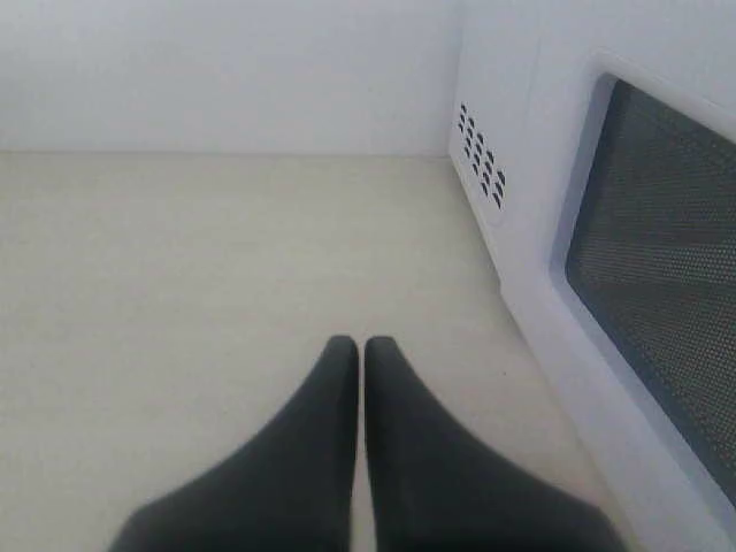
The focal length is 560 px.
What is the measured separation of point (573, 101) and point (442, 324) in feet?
0.587

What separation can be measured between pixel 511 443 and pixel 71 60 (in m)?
0.553

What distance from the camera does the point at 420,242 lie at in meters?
0.513

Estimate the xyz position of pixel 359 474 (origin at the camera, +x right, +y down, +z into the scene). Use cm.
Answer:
(-0.1, 3.8, 9.6)

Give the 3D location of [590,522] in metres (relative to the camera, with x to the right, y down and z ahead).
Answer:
(0.020, 0.024, 0.051)

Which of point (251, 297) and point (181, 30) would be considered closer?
point (251, 297)

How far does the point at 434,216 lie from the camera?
55.1cm

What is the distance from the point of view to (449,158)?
2.196 feet

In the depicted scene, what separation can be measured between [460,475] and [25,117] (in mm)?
692

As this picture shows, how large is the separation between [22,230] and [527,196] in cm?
43.5

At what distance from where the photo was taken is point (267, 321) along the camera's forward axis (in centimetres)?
41.6

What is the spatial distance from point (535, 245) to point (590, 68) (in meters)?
0.122

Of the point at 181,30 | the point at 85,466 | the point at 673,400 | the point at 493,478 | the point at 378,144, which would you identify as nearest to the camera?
the point at 493,478

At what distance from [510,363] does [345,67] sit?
0.366 metres

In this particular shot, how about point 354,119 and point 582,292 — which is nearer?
point 582,292

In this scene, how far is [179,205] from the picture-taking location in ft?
1.826

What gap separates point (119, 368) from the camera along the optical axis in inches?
14.68

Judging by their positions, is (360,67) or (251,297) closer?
(251,297)

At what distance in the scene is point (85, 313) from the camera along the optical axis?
418 mm

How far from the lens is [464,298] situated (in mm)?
446

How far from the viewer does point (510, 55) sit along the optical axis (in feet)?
1.417

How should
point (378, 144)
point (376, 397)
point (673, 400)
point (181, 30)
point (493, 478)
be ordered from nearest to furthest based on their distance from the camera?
point (493, 478)
point (376, 397)
point (673, 400)
point (181, 30)
point (378, 144)

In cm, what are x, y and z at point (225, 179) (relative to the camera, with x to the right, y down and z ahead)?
(-14.9, -7.5, 60.5)
